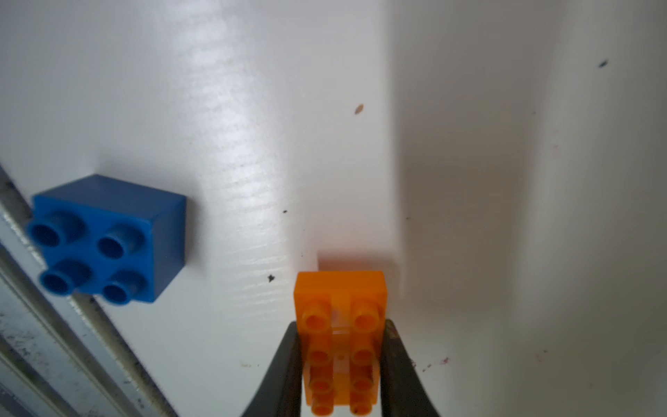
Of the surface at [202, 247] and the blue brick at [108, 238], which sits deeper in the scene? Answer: the surface at [202, 247]
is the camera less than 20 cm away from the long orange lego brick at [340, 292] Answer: yes
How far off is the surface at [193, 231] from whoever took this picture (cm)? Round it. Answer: 10 cm
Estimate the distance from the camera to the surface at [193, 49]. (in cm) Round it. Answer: 7 cm
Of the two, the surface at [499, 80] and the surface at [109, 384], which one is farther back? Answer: the surface at [109, 384]
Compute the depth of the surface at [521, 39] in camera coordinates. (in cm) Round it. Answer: 8 cm
